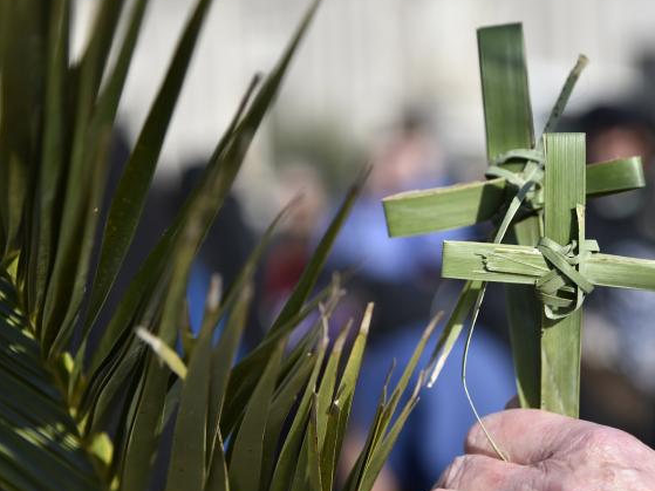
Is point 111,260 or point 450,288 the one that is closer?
point 111,260

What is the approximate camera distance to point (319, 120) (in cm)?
1516

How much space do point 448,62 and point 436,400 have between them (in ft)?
37.1

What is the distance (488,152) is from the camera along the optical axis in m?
0.98

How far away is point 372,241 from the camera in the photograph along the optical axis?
167 inches

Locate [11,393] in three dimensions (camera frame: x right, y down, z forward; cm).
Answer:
(-26, 12, 82)

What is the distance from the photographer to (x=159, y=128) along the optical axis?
0.81m

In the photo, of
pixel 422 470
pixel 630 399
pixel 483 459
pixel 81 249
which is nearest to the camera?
pixel 81 249

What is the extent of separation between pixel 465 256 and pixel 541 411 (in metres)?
0.17

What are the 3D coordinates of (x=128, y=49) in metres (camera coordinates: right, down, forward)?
(-0.15, -0.15, 0.74)

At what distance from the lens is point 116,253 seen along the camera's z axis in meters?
0.84

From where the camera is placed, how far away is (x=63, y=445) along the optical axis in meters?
0.84

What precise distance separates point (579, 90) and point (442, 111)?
1583mm

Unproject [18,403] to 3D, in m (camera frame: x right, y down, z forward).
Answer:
(-0.26, 0.13, 0.82)

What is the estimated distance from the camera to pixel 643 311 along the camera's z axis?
357 cm

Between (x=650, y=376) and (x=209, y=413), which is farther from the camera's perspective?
(x=650, y=376)

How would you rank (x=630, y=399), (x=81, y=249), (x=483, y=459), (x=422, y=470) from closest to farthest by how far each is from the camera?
(x=81, y=249) → (x=483, y=459) → (x=422, y=470) → (x=630, y=399)

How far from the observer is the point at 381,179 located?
5.17 m

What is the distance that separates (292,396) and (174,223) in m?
0.18

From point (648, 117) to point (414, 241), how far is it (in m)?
1.13

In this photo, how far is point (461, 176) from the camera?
856 cm

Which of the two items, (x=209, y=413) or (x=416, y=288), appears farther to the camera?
(x=416, y=288)

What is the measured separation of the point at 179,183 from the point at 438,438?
7.10 ft
